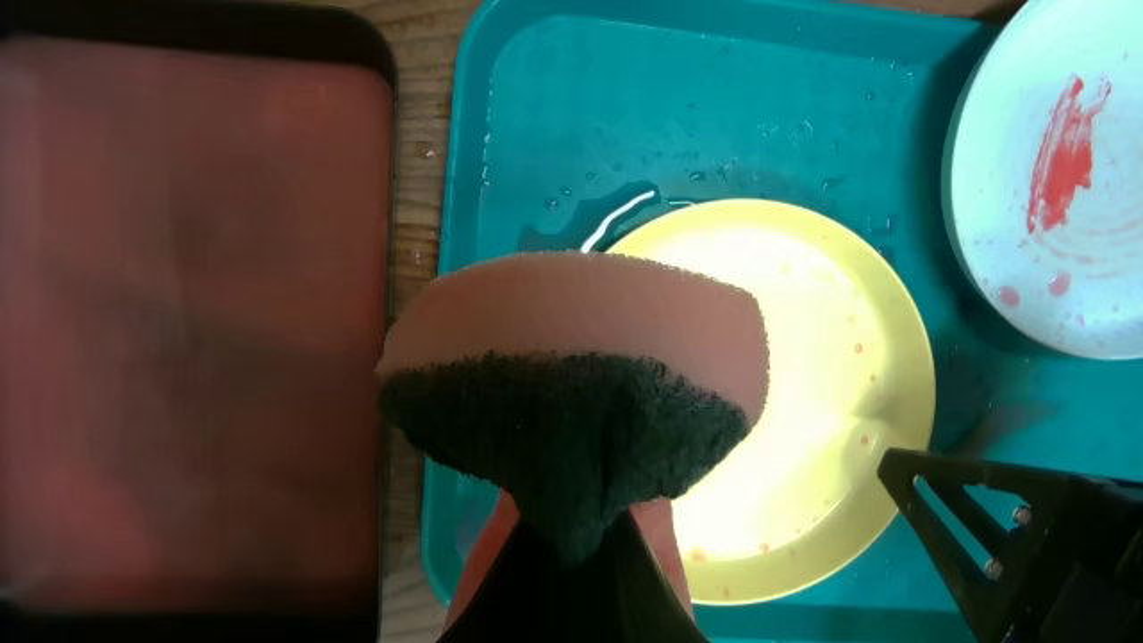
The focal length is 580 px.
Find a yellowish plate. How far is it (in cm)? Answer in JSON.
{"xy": [788, 509], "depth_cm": 29.0}
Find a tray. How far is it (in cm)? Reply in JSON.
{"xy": [772, 99], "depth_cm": 27.2}
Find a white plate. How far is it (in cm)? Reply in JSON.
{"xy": [1042, 215], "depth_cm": 27.7}
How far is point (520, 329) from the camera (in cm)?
7.1
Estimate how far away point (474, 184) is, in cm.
26.2
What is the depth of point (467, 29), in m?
0.250
